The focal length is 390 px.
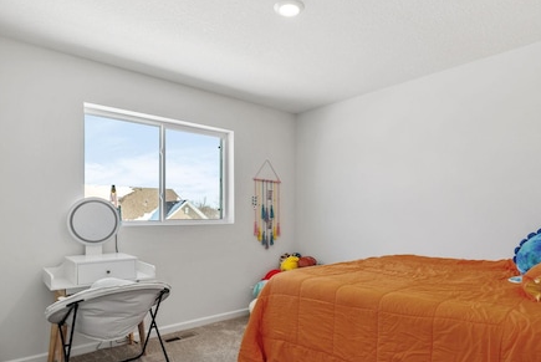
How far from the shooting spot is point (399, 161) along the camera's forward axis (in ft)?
12.7

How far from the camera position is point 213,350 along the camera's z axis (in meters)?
3.20

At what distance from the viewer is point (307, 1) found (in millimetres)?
2506

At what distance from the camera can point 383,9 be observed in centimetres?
257

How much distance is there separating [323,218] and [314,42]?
2177 mm

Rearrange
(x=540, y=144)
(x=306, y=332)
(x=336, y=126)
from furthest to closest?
(x=336, y=126) → (x=540, y=144) → (x=306, y=332)

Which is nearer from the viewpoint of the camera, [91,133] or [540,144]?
[540,144]

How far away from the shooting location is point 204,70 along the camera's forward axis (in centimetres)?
368

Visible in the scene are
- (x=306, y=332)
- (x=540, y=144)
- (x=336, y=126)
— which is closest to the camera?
(x=306, y=332)

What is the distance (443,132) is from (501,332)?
2.36 meters

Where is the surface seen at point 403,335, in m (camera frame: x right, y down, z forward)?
(0.67, 0.77, 1.86)

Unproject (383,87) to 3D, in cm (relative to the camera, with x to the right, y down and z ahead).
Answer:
(119, -96, 407)

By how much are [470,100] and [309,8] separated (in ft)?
5.71

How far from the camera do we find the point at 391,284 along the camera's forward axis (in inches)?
89.3

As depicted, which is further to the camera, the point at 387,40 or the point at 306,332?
the point at 387,40

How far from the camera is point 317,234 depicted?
15.3ft

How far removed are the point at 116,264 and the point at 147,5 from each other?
185 cm

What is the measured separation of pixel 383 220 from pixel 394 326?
2174 millimetres

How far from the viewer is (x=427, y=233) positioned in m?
3.59

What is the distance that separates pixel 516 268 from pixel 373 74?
2.08 m

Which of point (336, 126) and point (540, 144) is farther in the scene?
point (336, 126)

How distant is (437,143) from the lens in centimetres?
359

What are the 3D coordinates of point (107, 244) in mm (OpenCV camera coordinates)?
(-1406, 560, 3440)
